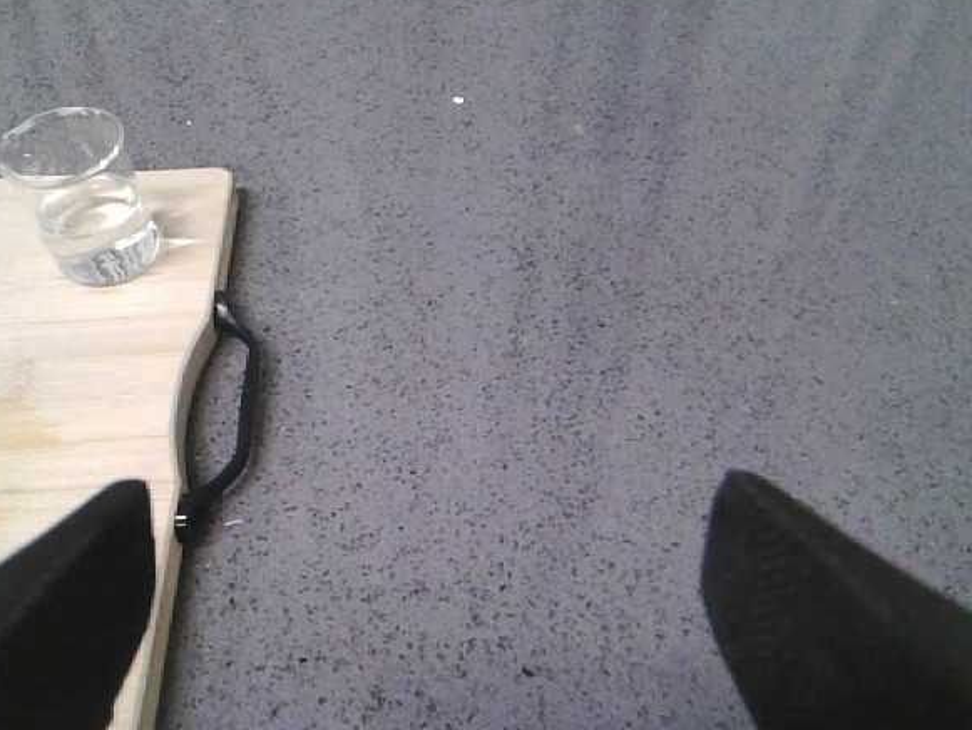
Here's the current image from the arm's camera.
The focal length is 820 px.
How far are the fingers' ends from the black handle near <196, 503>? Report lengths in centimeters.
Answer: 19.8 cm
